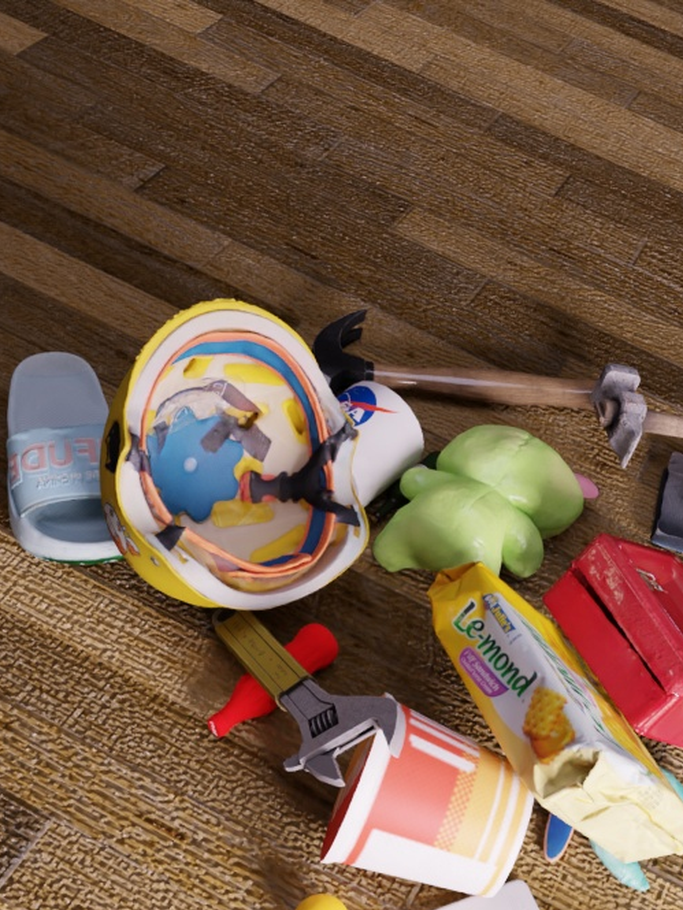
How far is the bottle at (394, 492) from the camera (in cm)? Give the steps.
Edges: (368, 517), (438, 454)
True size parallel to the image plane ≈ 8.6 cm
Size in pixels = √((438 - 368)² + (517 - 454)²) = 94 px
Focal length ≈ 1260 px
Distance = focal length × true size / size in pixels = 1260 × 8.6 / 94 = 115.3 cm
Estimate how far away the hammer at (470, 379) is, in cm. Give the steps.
Edges: (319, 363), (594, 383)
True size parallel to the image plane ≈ 27.4 cm
Size in pixels = √((594 - 319)² + (383 - 363)²) = 276 px
Distance = focal length × true size / size in pixels = 1260 × 27.4 / 276 = 125.1 cm
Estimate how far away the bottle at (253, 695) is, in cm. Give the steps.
Edges: (209, 732), (332, 634)
True size parallel to the image plane ≈ 12.3 cm
Size in pixels = √((332 - 209)² + (732 - 634)²) = 157 px
Distance = focal length × true size / size in pixels = 1260 × 12.3 / 157 = 98.7 cm
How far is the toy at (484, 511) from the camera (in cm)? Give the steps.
Edges: (400, 493), (597, 493)
True size parallel to the image plane ≈ 17.4 cm
Size in pixels = 597 - 400 = 197 px
Distance = focal length × true size / size in pixels = 1260 × 17.4 / 197 = 111.3 cm
